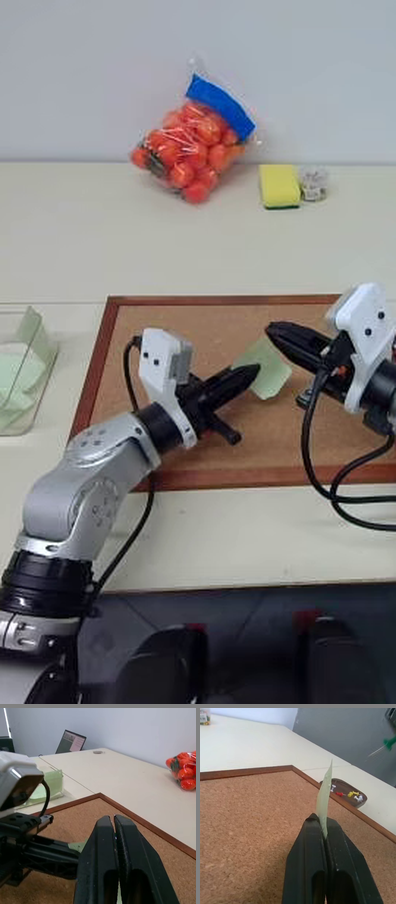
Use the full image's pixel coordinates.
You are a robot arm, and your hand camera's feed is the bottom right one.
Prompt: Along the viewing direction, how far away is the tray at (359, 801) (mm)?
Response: Roughly 298mm.

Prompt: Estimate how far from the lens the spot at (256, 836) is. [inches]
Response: Roughly 6.0in.

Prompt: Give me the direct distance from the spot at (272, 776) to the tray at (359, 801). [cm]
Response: Roughly 16.5cm.

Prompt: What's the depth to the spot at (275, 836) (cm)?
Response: Roughly 16.1cm.

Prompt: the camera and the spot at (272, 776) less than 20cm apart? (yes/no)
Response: No.

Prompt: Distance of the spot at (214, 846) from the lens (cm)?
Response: Roughly 13.2cm.

